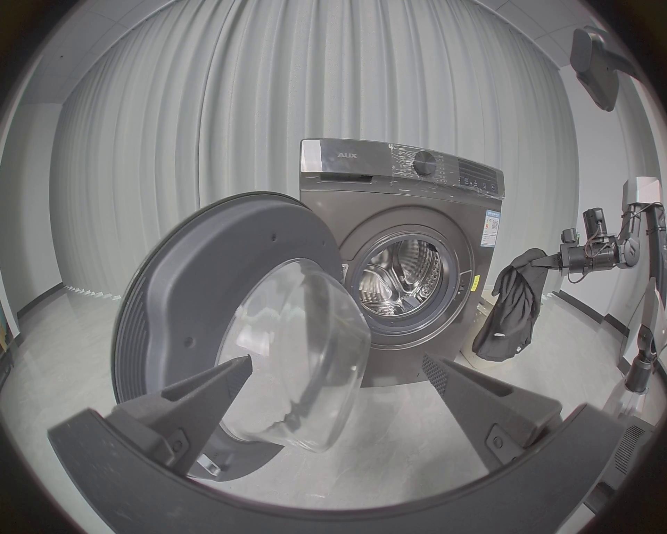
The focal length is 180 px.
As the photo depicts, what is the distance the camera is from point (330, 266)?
360 millimetres

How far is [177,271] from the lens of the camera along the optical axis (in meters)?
0.102

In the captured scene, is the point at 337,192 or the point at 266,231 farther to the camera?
the point at 337,192

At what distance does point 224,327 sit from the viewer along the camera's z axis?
5.66 inches

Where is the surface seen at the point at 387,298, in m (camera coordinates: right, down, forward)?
(0.255, 0.149, 0.820)

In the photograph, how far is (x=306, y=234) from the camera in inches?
10.05

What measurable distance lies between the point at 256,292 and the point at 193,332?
0.245 ft

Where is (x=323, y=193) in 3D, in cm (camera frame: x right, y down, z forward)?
(-2.1, -17.2, 40.8)

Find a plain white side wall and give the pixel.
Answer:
[24, 209]

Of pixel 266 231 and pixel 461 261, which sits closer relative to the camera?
pixel 266 231

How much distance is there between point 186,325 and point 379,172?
0.433m

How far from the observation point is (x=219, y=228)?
131 mm

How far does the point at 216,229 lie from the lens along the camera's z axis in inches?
5.09

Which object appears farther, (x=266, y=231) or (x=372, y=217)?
(x=372, y=217)

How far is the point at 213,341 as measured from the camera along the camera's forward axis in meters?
0.132

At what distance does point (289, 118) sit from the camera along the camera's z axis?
2.494 ft

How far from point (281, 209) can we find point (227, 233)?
76 millimetres

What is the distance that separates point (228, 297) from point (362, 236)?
366 millimetres
